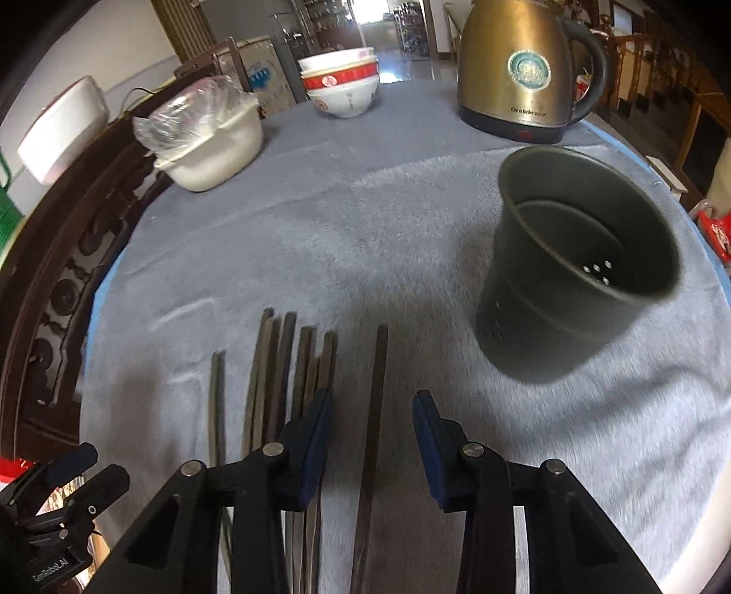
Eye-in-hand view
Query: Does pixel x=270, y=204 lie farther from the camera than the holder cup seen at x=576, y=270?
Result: yes
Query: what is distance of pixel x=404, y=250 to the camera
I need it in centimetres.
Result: about 20.0 centimetres
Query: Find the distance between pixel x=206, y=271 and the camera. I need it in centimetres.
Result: about 24.0 centimetres
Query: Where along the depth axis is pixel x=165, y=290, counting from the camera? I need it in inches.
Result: about 9.6 inches
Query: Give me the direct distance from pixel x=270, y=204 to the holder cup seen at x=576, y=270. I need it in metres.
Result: about 0.284 metres
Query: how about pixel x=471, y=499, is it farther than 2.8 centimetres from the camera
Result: yes
